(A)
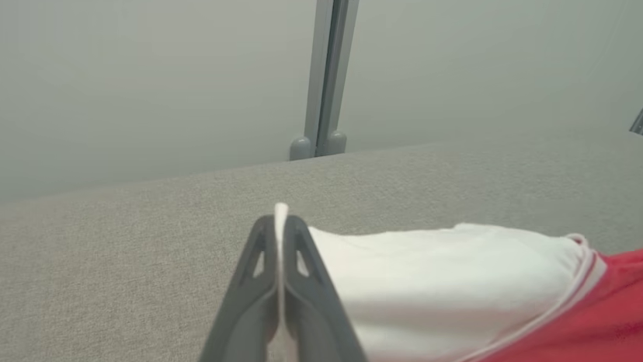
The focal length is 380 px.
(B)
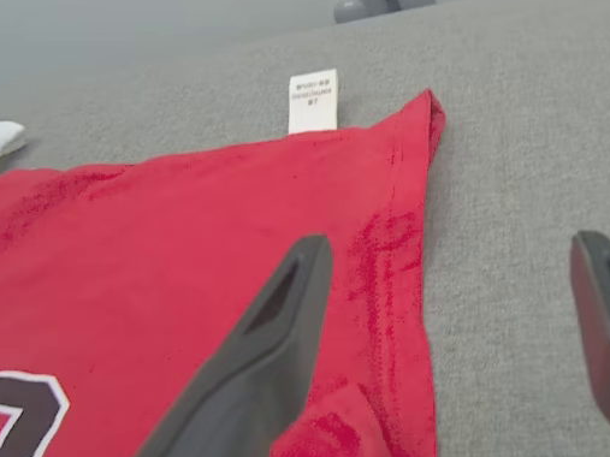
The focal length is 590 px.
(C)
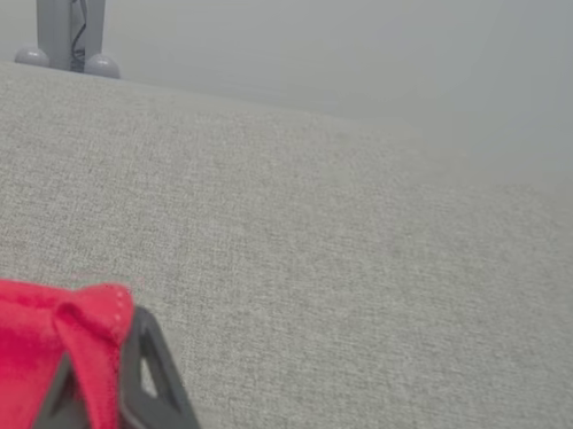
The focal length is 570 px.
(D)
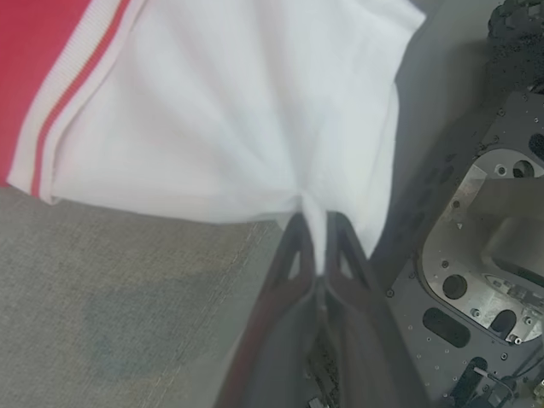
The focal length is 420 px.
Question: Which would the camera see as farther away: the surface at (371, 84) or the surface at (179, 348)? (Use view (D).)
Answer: surface at (179, 348)

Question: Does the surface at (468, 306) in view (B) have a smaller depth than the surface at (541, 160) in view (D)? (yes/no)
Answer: Yes.

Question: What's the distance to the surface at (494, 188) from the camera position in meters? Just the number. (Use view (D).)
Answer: 0.326

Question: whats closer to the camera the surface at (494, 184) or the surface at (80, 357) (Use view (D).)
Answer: surface at (80, 357)

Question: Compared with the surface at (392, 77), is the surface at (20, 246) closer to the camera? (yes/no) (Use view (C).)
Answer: Yes.

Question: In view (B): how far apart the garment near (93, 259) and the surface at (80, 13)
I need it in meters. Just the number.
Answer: 0.558

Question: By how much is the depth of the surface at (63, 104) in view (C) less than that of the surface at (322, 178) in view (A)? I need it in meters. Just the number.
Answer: 0.081

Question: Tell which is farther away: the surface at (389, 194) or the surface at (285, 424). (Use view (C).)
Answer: surface at (389, 194)

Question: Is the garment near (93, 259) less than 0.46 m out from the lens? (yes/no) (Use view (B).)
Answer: Yes.

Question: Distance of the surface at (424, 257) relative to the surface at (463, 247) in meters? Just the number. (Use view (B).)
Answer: 0.016

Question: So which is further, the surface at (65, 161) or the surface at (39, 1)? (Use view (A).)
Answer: surface at (65, 161)

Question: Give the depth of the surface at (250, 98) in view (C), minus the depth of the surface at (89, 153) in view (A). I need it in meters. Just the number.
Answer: 0.095

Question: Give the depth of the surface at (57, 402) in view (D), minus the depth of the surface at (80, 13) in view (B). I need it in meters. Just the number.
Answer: -0.570

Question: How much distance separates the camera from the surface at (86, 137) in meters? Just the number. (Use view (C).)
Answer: 0.265

